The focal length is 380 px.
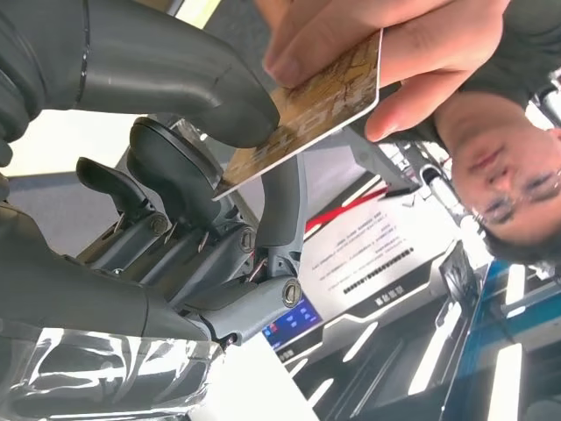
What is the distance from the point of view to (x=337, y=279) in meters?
3.318

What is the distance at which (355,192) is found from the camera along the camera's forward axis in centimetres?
337.3

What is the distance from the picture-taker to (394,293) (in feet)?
10.528

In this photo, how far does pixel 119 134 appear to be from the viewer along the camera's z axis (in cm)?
57.1

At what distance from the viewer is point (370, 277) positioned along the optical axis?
3249 millimetres

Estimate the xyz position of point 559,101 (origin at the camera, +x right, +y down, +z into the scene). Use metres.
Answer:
(0.969, -0.379, 1.338)

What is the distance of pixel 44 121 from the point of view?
45.8 centimetres

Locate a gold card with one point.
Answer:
[309,109]

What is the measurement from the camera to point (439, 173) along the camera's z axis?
1339 millimetres

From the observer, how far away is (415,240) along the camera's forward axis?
313.7 cm
